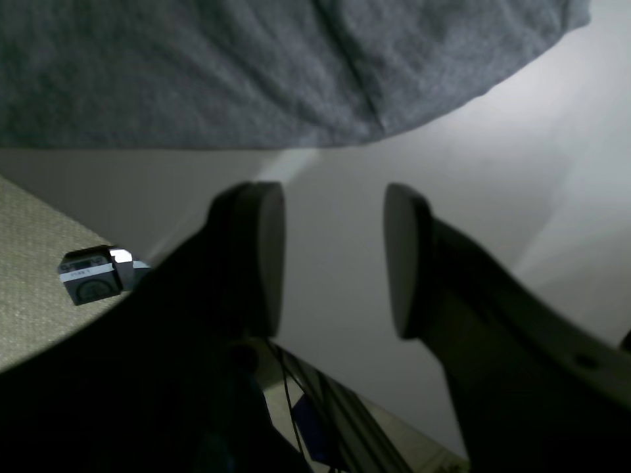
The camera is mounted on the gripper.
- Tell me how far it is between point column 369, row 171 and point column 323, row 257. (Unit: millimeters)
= 61
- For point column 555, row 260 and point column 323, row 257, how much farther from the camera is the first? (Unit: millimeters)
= 99
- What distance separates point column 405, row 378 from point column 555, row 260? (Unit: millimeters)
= 182
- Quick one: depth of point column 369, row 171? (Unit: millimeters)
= 221
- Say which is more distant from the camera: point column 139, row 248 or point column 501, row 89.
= point column 501, row 89
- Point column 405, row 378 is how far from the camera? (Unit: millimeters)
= 292
